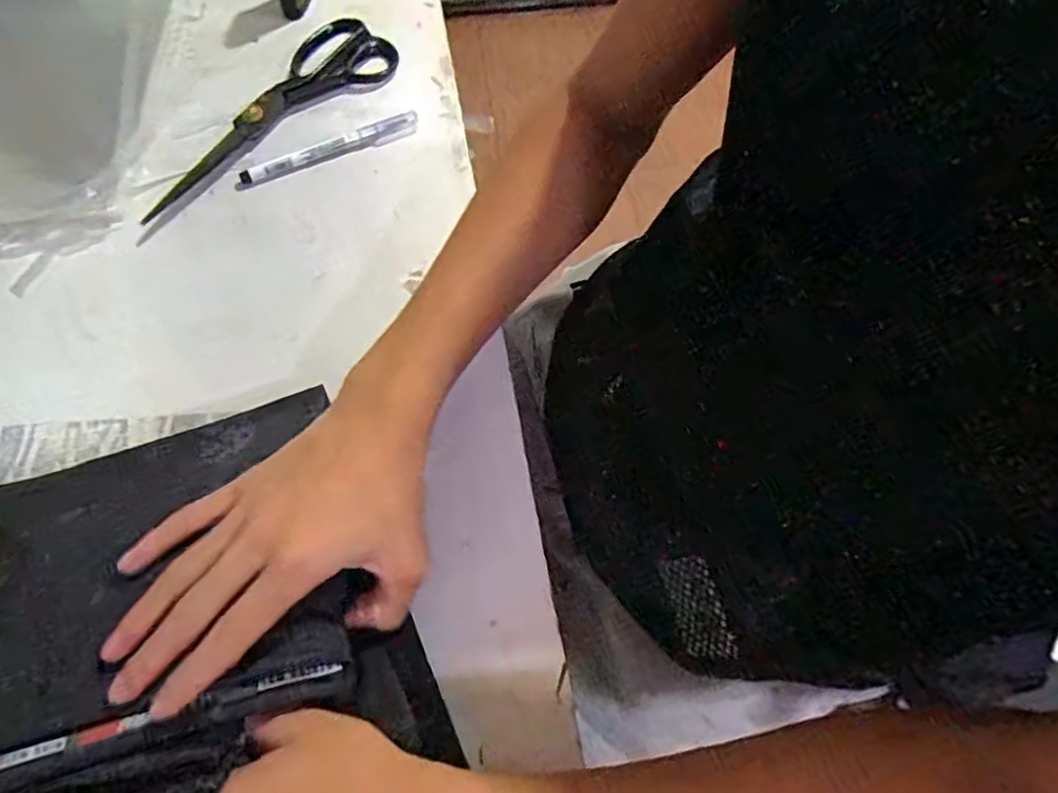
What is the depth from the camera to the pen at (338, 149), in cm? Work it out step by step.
Opposite edges: (237, 180), (418, 120)
Physical size across the view ≈ 14.4 cm
Apparent size = √((418 − 237)² + (180 − 120)²) = 191 px
Focal length ≈ 680 px
Depth = focal length × physical size ÷ apparent size = 680 × 14.4 ÷ 191 = 51.3 cm
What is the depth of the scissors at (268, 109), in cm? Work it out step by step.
Opposite edges: (142, 218), (398, 65)
Physical size across the view ≈ 23.1 cm
Apparent size = √((398 − 142)² + (218 − 65)²) = 298 px
Depth = focal length × physical size ÷ apparent size = 680 × 23.1 ÷ 298 = 52.7 cm
